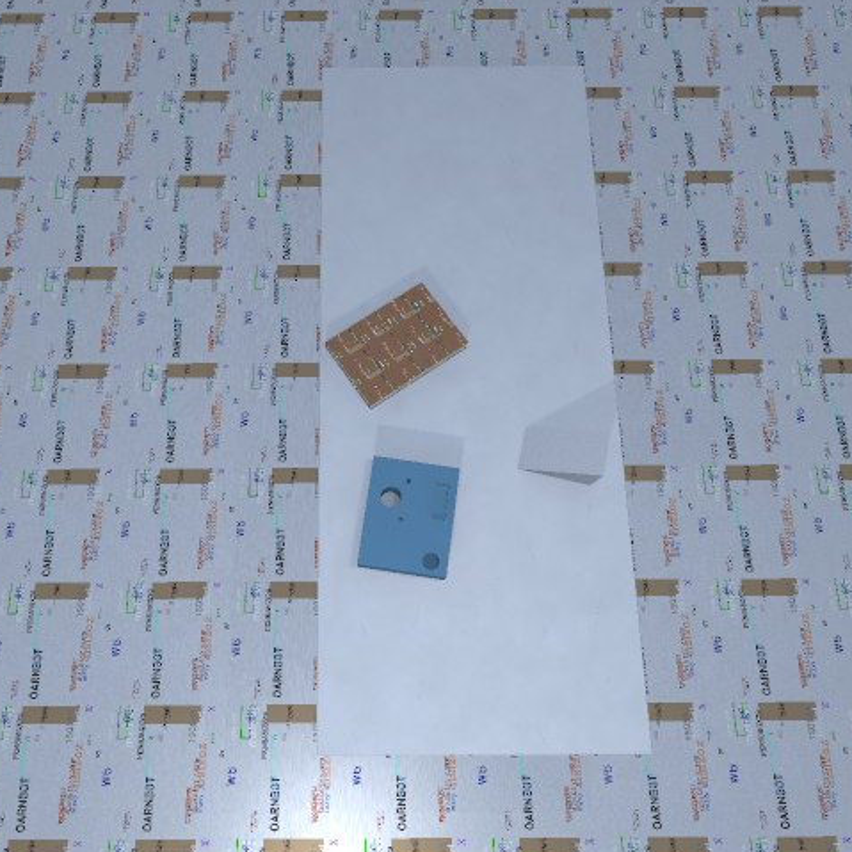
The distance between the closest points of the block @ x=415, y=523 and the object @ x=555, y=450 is 105 mm.
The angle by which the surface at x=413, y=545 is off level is 0 deg.
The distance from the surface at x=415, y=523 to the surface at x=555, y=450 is 273 mm.
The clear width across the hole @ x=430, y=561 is 28 mm.
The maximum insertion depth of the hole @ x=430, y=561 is 17 mm.
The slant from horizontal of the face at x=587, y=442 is 28 deg.
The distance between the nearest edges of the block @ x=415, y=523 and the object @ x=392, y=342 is 95 mm.
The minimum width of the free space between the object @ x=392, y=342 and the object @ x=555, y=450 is 179 mm.
